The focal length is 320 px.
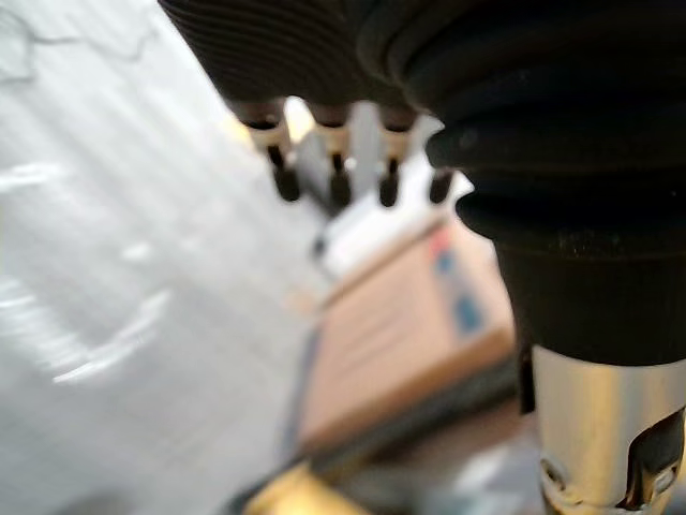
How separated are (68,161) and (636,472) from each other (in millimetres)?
950

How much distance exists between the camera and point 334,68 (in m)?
0.085

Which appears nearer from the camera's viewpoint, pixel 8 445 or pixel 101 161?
pixel 8 445

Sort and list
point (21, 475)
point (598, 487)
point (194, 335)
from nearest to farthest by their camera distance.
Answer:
point (598, 487), point (21, 475), point (194, 335)

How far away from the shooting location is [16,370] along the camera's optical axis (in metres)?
0.507

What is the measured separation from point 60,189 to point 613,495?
90.8cm

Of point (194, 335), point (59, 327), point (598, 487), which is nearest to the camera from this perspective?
point (598, 487)

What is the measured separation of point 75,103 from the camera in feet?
2.413

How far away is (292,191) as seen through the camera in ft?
0.514

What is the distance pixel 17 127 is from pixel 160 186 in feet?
0.896

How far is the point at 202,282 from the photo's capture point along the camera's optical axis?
0.858 metres

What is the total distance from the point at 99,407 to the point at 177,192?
1.755 feet

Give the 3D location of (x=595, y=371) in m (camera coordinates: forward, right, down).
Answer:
(0.063, 0.046, 0.020)

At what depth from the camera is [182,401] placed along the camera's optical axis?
70.6 cm

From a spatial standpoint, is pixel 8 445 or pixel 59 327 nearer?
pixel 8 445

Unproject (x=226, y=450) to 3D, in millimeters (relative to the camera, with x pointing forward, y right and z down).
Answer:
(735, -284, 411)

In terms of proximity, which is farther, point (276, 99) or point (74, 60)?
point (74, 60)

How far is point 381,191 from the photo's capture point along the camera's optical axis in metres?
0.171

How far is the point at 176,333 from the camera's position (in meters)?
0.759

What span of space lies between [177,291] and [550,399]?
2.838 feet

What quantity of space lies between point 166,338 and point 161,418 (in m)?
0.169

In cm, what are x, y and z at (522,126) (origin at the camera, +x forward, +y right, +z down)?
(5.2, 2.7, -2.2)

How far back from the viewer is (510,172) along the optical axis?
6.0 cm
